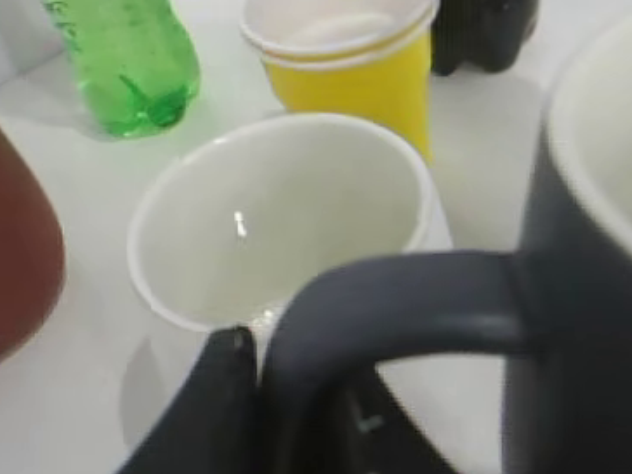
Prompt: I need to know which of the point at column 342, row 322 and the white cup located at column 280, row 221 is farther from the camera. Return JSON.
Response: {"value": "white cup located at column 280, row 221"}

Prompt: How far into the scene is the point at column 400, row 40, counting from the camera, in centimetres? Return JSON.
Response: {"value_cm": 28.4}

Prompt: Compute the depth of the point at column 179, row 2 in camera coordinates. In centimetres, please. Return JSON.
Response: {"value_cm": 51.0}

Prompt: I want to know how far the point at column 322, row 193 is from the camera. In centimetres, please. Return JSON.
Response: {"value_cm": 25.3}

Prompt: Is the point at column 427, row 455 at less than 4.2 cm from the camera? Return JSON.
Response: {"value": false}

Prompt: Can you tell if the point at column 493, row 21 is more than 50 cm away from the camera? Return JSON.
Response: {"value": false}

